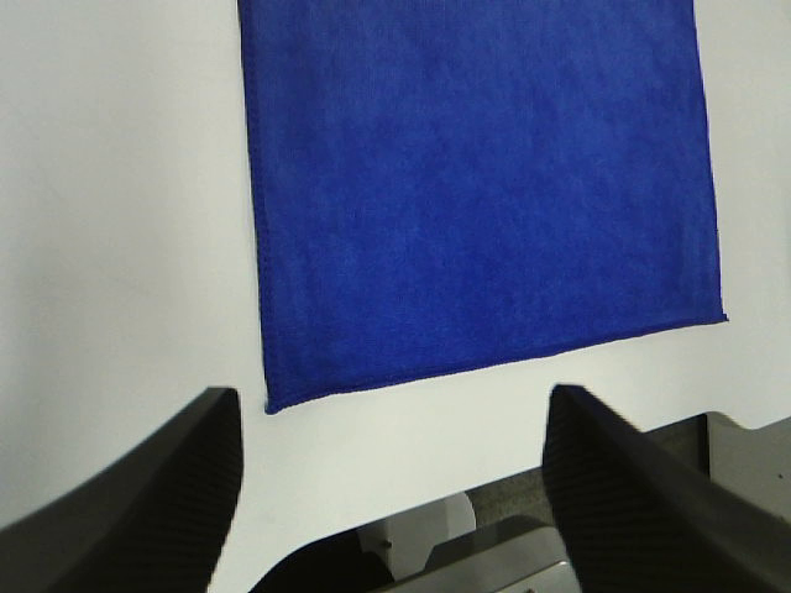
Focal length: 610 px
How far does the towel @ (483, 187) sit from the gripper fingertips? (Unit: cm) 21.8
